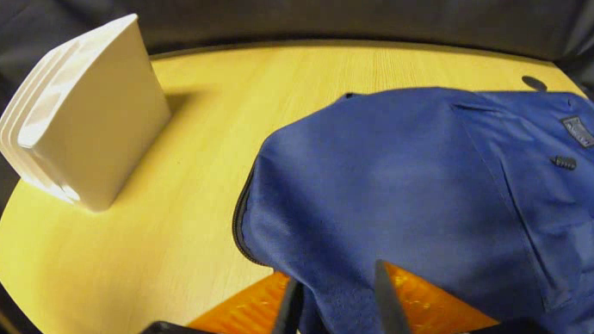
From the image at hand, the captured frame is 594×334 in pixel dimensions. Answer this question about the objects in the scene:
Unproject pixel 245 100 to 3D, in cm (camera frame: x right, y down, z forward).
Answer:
(-7.0, -9.8, 35.1)

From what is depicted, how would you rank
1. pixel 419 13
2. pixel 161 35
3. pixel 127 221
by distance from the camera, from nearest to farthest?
pixel 127 221
pixel 419 13
pixel 161 35

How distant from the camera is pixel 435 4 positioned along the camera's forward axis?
308 millimetres

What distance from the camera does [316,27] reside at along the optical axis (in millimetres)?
392

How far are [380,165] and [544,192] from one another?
0.456ft

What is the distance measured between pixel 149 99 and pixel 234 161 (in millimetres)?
160

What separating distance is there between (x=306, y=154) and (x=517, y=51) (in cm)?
47.0

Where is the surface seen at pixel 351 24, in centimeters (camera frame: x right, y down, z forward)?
(7.7, -25.5, 37.4)

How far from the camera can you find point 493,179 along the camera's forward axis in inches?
6.74

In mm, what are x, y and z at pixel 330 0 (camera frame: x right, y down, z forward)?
(38, -281, 340)

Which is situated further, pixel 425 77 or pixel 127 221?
pixel 425 77

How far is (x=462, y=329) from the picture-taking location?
7.0cm

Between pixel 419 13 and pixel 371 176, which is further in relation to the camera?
pixel 419 13

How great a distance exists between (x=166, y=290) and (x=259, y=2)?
1.448ft

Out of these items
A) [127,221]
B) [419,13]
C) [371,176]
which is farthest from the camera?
[419,13]

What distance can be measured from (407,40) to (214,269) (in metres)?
0.47

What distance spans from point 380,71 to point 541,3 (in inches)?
12.94

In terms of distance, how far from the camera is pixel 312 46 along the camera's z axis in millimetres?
424

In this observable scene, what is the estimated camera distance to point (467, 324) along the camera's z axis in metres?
0.07

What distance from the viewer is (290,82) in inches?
14.37

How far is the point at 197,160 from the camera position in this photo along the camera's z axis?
291 millimetres

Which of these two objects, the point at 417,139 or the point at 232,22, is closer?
the point at 417,139

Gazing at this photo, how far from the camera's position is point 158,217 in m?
0.25
